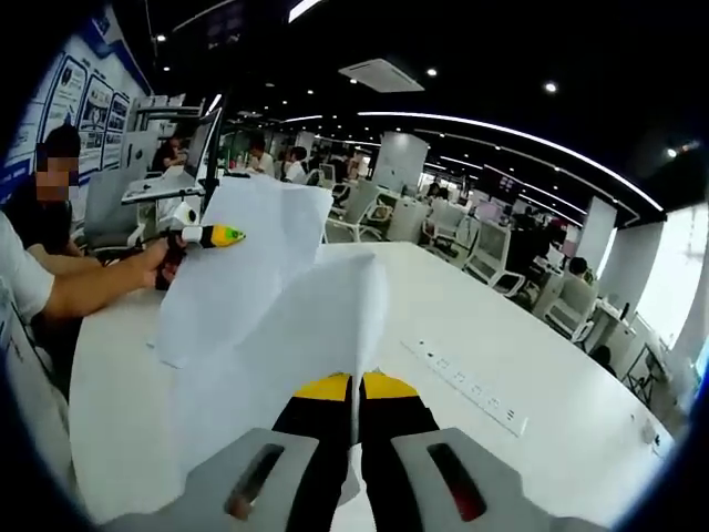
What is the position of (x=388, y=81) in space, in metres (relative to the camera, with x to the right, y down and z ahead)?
(0.481, -2.691, 2.521)

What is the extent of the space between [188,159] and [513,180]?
307.1cm

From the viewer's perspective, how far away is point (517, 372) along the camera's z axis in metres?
0.383

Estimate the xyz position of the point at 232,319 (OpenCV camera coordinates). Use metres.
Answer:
(-0.169, 0.070, 0.284)

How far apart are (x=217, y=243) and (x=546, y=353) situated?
0.826m

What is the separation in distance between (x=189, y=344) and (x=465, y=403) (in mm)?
425

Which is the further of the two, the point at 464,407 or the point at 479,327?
the point at 479,327

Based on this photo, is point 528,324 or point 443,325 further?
point 528,324

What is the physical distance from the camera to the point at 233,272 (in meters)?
0.301

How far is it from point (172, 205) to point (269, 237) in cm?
21.3

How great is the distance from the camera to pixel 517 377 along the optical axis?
36.8 centimetres

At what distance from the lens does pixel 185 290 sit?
0.278 metres

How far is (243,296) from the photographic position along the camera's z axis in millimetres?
295

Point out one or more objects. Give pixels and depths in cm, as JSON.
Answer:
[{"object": "table", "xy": [500, 333], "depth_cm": 52.7}]

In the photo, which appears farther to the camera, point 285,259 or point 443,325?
point 443,325

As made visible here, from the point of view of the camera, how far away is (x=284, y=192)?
327 mm

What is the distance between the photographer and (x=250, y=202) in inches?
13.05

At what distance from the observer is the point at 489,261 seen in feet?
6.232
